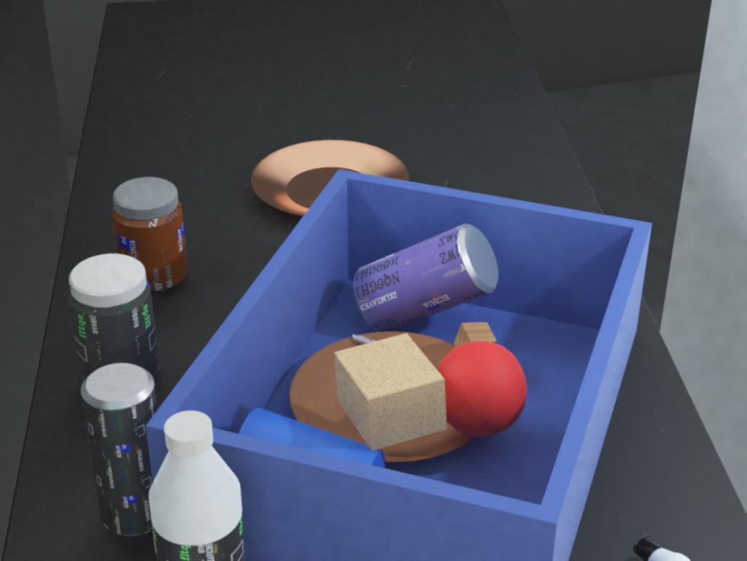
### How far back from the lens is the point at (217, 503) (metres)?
0.832 metres

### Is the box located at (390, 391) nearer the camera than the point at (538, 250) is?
yes

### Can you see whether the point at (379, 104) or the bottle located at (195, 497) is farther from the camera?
the point at (379, 104)

